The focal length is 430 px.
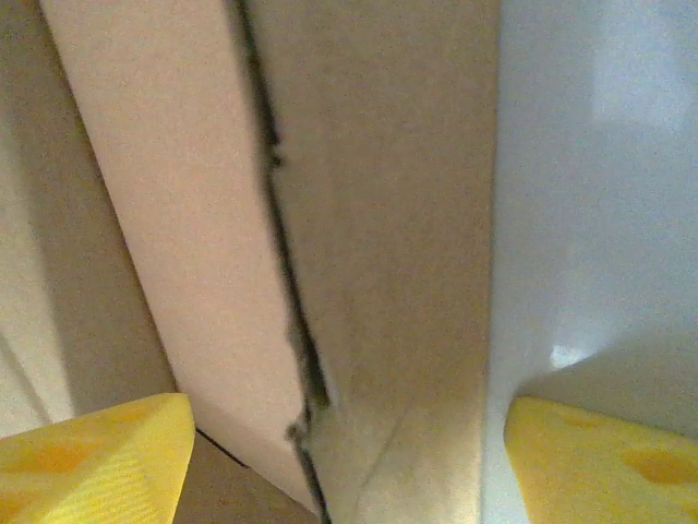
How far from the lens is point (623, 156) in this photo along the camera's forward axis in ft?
0.197

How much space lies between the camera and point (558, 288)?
7.4 centimetres

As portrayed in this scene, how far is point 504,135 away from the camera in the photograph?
0.070 meters

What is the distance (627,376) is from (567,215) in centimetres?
3.0

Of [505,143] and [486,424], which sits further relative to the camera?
[486,424]

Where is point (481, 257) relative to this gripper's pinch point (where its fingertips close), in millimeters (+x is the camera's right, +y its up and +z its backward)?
(24, 35, 14)

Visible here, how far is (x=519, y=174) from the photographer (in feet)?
0.232

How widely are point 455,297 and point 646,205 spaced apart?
0.111 feet

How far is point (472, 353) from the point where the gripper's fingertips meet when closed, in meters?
0.029

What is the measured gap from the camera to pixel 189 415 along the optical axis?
0.303 feet

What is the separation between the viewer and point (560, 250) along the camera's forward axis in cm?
7.1

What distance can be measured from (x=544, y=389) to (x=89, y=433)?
0.084 meters

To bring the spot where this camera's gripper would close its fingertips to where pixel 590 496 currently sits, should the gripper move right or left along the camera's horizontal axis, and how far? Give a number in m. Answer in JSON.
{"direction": "right", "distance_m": 0.036}

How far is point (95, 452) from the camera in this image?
0.067m

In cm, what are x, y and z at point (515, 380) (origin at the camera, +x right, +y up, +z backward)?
(3.5, -2.4, -8.8)

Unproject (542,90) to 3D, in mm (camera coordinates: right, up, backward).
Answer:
(29, 26, -63)

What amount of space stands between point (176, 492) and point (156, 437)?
0.017 metres

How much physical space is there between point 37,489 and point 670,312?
0.094m

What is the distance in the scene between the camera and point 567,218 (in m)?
0.069

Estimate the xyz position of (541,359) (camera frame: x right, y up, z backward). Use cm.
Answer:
(3.7, -1.9, -8.2)

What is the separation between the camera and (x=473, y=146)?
0.071 m

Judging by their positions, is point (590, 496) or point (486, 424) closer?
point (590, 496)

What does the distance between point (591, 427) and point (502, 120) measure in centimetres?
5.5
